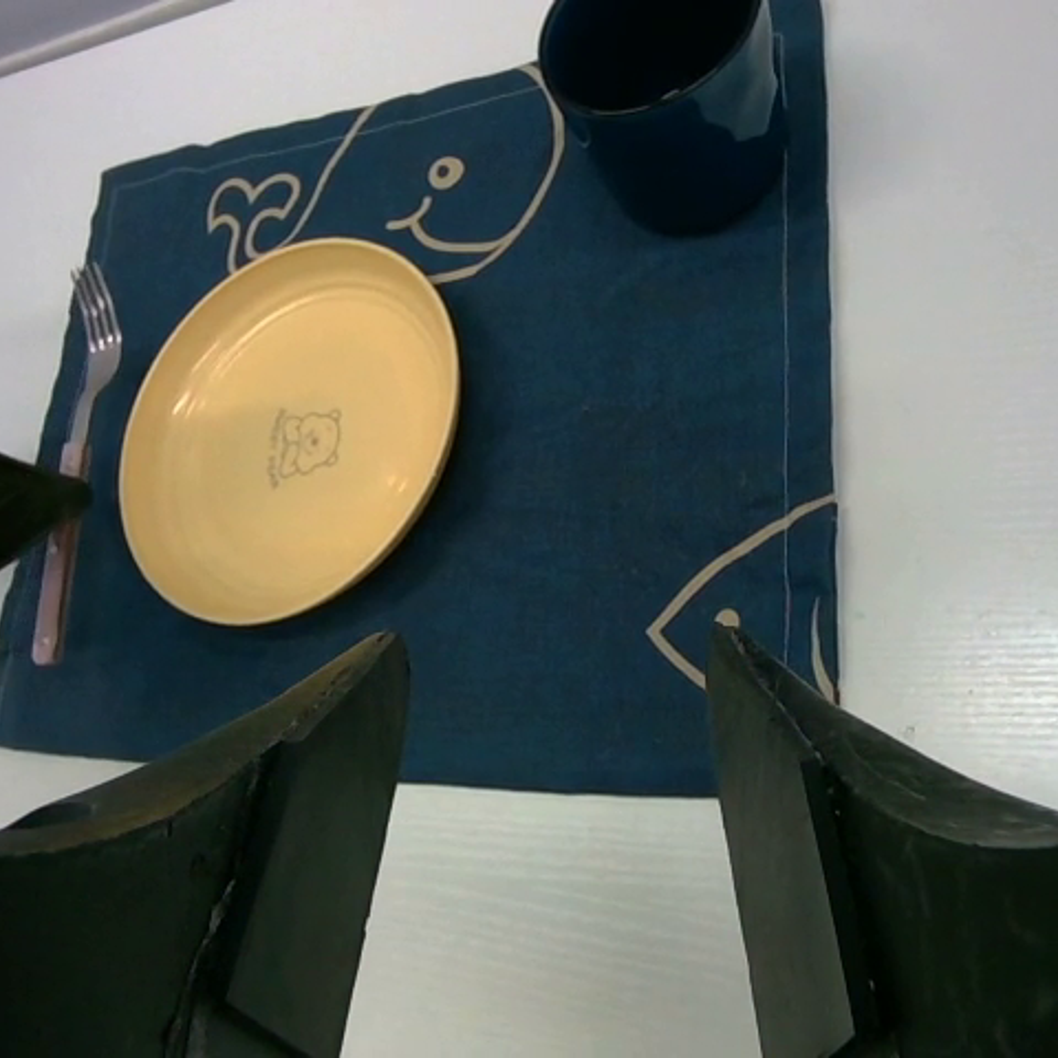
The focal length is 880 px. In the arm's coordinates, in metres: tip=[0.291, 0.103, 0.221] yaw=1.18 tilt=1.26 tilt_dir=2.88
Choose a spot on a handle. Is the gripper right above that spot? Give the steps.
Handle: at (60, 549)
Where the gripper would land: (770, 758)
Offset right in the picture ≈ -0.355 m
Offset up in the picture ≈ 0.121 m
Picture right, in the arm's axes = (cos(yaw), sin(yaw)) = (cos(1.18), sin(1.18)) = (0.381, 0.925)
Picture up, in the arm's axes = (-sin(yaw), cos(yaw)) = (-0.925, 0.381)
Move = offset right × picture right + offset up × picture up = -0.355 × (0.381, 0.925) + 0.121 × (-0.925, 0.381) = (-0.247, -0.282) m
Goal = tip + move = (0.291, 0.103) + (-0.247, -0.282) = (0.044, -0.179) m
Distance to move = √((-0.247)² + (-0.282)²) = 0.375 m
Lined up (within 0.02 m)? 0.375 ≥ 0.02, so no
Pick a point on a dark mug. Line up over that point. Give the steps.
Dark mug: at (673, 133)
Where the gripper would land: (770, 758)
Offset right in the picture ≈ -0.003 m
Offset up in the picture ≈ 0.223 m
Picture right, in the arm's axes = (cos(yaw), sin(yaw)) = (cos(1.18), sin(1.18)) = (0.381, 0.925)
Picture up, in the arm's axes = (-sin(yaw), cos(yaw)) = (-0.925, 0.381)
Move = offset right × picture right + offset up × picture up = -0.003 × (0.381, 0.925) + 0.223 × (-0.925, 0.381) = (-0.207, 0.082) m
Goal = tip + move = (0.291, 0.103) + (-0.207, 0.082) = (0.084, 0.185) m
Distance to move = √((-0.207)² + 0.082²) = 0.223 m
Lined up already (within 0.02 m)? 0.223 ≥ 0.02, so no
